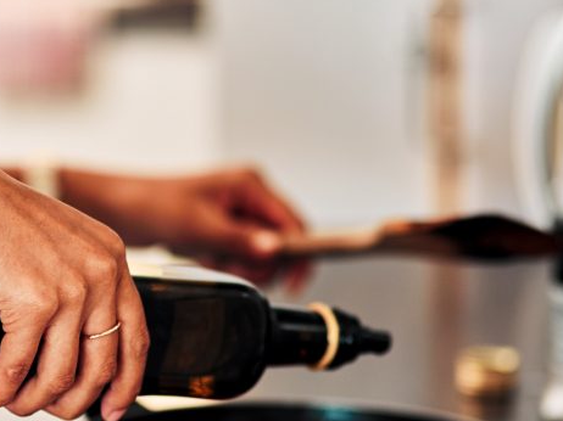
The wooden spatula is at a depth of 1.4 m.
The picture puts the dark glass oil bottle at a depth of 1.1 m.
